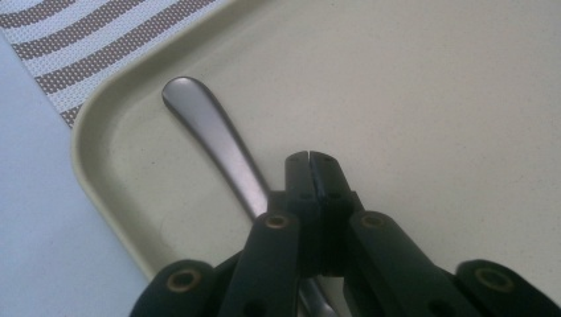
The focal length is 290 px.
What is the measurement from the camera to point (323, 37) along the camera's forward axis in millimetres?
138

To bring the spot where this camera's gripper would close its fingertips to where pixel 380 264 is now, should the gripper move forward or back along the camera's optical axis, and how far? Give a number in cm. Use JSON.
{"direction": "back", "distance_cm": 5.7}

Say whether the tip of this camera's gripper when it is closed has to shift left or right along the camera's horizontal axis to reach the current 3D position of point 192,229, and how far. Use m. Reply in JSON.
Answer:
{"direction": "left", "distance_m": 0.043}

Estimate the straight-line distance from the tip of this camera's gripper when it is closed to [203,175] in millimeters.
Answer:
41

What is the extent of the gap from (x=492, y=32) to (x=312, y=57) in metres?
0.09

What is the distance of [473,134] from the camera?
0.410 ft

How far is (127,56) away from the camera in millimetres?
135

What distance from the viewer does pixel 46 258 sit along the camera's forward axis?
10.6 cm

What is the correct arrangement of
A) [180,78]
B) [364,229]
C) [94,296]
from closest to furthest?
[364,229]
[94,296]
[180,78]

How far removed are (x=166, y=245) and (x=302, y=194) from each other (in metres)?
0.06

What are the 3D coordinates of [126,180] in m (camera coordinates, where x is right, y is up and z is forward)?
(-0.061, -0.009, 0.114)

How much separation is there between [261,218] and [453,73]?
120mm

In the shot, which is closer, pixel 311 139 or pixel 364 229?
pixel 364 229

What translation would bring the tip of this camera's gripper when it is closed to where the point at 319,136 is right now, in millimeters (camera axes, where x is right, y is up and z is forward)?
(7, 17, 9)

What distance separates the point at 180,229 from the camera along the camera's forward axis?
109 mm

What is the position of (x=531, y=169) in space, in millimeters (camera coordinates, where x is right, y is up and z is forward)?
(106, -5, 121)

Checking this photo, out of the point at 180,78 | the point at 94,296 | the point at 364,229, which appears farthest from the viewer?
the point at 180,78

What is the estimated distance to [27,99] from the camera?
0.13m

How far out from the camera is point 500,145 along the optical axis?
124 mm

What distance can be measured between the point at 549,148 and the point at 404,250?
0.11 metres

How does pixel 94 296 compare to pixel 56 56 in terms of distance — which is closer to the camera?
pixel 94 296

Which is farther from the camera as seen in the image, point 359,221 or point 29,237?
point 29,237

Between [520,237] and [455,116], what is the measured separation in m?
0.06

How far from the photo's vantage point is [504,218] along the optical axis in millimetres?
114

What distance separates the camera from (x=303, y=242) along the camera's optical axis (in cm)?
7.5

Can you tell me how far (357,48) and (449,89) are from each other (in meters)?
0.05

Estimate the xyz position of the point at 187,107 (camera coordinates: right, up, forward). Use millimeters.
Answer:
(-40, 22, 121)
